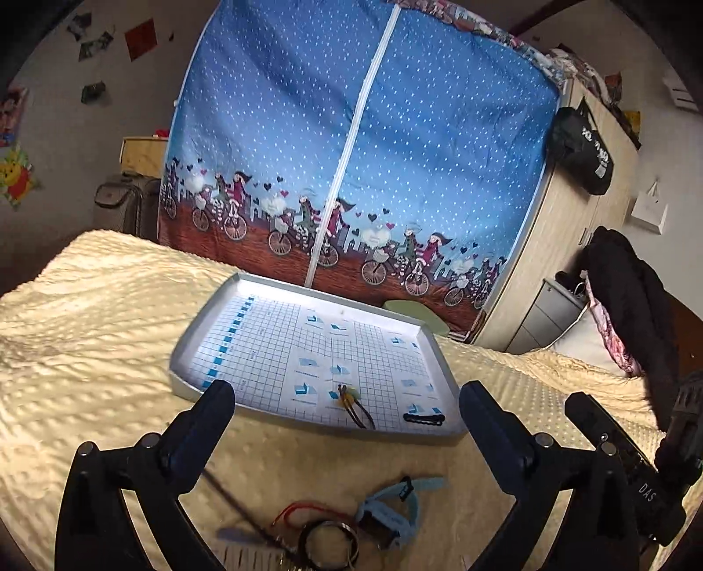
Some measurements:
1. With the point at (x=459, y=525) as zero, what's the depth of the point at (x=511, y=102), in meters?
0.474 metres.
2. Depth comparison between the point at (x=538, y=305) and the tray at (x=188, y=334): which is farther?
The point at (x=538, y=305).
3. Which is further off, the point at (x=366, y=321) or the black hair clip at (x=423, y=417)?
The point at (x=366, y=321).
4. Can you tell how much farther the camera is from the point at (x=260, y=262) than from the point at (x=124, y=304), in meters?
0.744 metres.
